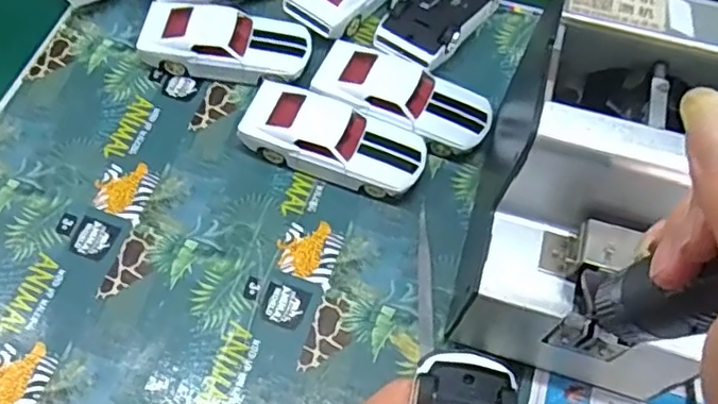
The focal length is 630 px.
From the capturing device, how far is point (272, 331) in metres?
0.40

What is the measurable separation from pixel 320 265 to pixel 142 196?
0.14 meters

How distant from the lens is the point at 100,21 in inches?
20.17

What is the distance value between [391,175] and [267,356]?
14.9 cm

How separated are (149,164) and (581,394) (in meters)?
0.33

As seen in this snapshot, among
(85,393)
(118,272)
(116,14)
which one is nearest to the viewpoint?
(85,393)

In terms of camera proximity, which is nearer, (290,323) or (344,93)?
(290,323)

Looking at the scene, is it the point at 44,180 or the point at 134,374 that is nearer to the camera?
the point at 134,374

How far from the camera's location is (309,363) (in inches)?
15.35

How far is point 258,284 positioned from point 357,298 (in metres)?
0.07

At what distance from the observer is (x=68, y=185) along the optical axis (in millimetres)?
435

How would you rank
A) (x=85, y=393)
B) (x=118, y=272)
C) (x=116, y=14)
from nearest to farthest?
(x=85, y=393) < (x=118, y=272) < (x=116, y=14)

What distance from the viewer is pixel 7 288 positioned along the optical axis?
0.39 metres

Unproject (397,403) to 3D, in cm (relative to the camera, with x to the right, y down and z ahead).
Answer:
(2.0, 10.5, 32.8)

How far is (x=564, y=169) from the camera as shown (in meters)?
0.36

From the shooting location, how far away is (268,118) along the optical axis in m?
0.45

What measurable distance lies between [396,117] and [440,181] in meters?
0.06

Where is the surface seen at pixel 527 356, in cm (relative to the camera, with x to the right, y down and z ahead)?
(10.4, 9.8, 40.6)

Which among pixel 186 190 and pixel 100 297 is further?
pixel 186 190

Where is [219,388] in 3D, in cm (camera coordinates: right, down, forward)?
(-8.6, 11.5, 37.6)

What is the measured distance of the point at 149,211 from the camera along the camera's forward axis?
433 mm

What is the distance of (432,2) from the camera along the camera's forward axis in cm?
50.2

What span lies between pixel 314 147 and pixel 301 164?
0.054ft
